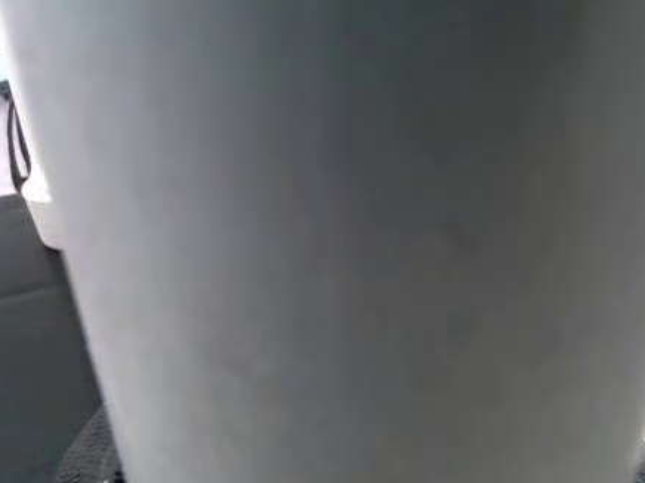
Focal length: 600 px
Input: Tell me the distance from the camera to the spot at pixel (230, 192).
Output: Judging by eye, the spot at pixel (230, 192) is 4.5 cm from the camera.
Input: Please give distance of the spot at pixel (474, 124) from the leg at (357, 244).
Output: distance from the spot at pixel (474, 124) to the leg at (357, 244) is roughly 1.2 cm
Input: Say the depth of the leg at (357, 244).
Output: Measured from the camera, the leg at (357, 244) is 4.6 cm away.
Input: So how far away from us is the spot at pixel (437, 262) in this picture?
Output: From where the picture was taken, the spot at pixel (437, 262) is about 4.6 cm away.
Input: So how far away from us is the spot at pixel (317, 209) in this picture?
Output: The spot at pixel (317, 209) is at a depth of 4.5 cm.
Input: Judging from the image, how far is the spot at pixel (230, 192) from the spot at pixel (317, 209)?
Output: The estimated distance from the spot at pixel (317, 209) to the spot at pixel (230, 192) is 0.7 cm.
